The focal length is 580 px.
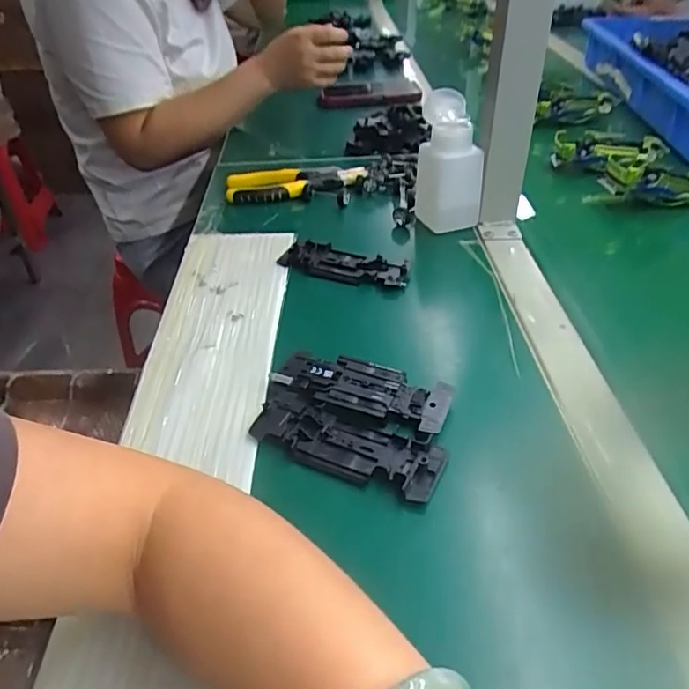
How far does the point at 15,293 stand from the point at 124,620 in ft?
6.64

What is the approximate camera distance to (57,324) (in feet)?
6.60

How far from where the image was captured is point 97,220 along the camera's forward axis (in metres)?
2.45

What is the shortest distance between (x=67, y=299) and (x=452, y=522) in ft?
5.67

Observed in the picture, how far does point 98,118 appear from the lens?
88.3cm

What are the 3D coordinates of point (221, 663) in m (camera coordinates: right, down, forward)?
(-0.050, 0.130, 0.237)

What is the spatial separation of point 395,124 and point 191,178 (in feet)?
1.27

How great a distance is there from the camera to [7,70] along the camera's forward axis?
213.3cm

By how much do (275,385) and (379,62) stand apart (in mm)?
1048

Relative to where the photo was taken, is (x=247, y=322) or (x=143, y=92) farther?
(x=143, y=92)

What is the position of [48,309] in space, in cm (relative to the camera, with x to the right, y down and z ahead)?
(-101.5, -11.9, 198.5)

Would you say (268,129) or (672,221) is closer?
(672,221)

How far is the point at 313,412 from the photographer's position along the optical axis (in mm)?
394

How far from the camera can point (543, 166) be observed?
2.579 feet

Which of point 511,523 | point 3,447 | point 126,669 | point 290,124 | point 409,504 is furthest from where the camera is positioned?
point 290,124

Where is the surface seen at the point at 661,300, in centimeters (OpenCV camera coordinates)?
(36.5, -5.1, 66.7)

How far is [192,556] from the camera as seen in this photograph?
242mm

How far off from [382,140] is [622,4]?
27.24 inches

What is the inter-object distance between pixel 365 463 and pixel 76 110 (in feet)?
2.71

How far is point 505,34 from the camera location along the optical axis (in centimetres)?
51.9

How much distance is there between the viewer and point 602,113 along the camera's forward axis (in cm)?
87.9

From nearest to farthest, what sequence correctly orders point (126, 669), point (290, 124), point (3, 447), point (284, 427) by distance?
point (3, 447) < point (126, 669) < point (284, 427) < point (290, 124)
